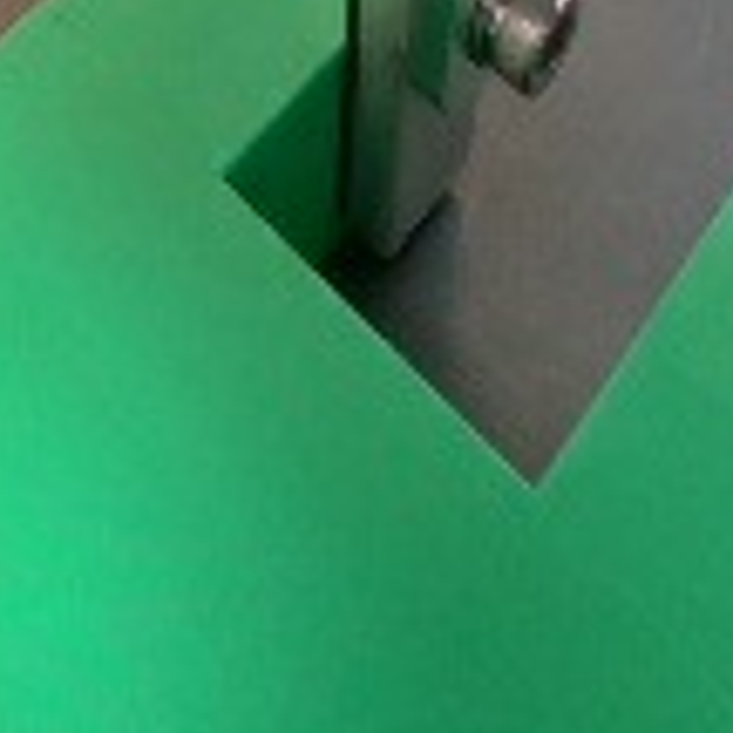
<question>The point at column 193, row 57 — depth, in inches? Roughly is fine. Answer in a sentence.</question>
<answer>In this image, the depth of the point at column 193, row 57 is roughly 5 in.</answer>
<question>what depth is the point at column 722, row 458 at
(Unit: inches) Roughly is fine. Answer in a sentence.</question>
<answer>The z-distance from the camera to the point at column 722, row 458 is 4 in.</answer>
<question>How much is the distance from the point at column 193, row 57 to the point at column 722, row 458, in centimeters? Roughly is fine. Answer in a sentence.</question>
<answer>Going straight from the point at column 193, row 57 to the point at column 722, row 458 covers 6 cm.</answer>
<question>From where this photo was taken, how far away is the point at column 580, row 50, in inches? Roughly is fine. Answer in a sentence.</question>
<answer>The point at column 580, row 50 appears at a camera distance of 6 in.</answer>
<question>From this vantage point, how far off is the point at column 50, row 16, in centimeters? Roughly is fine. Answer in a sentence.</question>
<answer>The point at column 50, row 16 appears at a camera distance of 12 cm.</answer>
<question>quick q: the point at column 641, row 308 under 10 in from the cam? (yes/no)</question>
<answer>Yes</answer>
